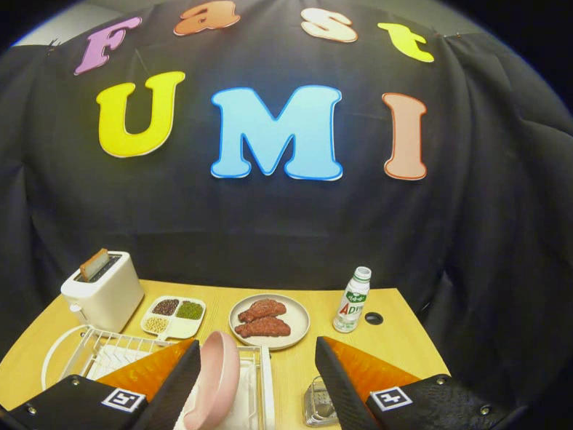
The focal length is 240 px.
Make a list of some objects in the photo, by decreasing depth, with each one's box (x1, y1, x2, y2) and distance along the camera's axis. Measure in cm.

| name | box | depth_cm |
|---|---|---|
| fried chicken piece | [239, 298, 286, 322] | 60.5 |
| round plate | [229, 293, 310, 351] | 58.7 |
| yellow letter U | [96, 71, 185, 158] | 54.5 |
| fried chicken piece | [235, 316, 291, 338] | 53.9 |
| white divided tray | [140, 295, 207, 341] | 52.3 |
| blue letter M | [211, 85, 342, 180] | 50.9 |
| white bottle | [333, 266, 371, 333] | 48.9 |
| bread slice | [80, 248, 110, 281] | 47.0 |
| white toaster | [61, 251, 145, 333] | 46.2 |

